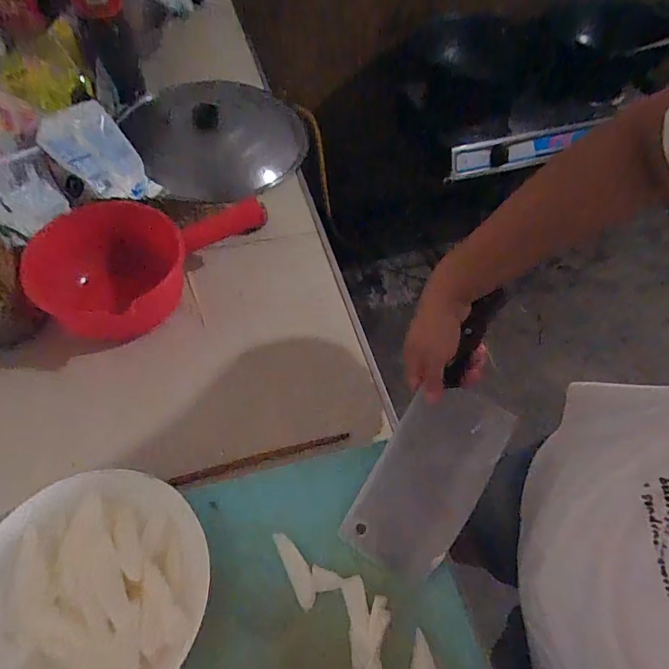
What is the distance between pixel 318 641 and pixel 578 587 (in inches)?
8.68

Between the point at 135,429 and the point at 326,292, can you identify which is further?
the point at 326,292

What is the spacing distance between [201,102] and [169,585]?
0.747 m

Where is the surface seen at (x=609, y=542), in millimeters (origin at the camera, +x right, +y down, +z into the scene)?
(204, 155, 339)

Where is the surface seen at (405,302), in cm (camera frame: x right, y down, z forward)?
(24.3, -10.9, 156.6)

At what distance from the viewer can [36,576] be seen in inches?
15.17

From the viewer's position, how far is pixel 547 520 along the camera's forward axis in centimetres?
42.1

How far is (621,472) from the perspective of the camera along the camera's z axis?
1.146 feet

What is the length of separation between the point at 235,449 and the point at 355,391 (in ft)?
0.545

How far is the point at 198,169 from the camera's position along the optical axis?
3.010ft

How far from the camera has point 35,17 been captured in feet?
2.850

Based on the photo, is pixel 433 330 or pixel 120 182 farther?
pixel 120 182

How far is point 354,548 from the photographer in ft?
1.444

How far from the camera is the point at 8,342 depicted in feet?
1.800

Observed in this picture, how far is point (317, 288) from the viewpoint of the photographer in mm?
619

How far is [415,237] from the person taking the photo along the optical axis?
1.620 meters

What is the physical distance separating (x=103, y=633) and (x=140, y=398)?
10.02 inches

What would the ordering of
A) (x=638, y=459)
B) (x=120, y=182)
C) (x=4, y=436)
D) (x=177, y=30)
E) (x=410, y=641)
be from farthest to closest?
(x=177, y=30) → (x=120, y=182) → (x=4, y=436) → (x=410, y=641) → (x=638, y=459)

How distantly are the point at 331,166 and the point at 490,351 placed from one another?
961 millimetres

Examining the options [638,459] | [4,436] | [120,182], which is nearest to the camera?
[638,459]

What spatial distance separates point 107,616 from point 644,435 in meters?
0.460

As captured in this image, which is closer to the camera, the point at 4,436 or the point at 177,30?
the point at 4,436

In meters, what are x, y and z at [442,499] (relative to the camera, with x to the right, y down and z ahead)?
(0.105, 0.160, 0.444)
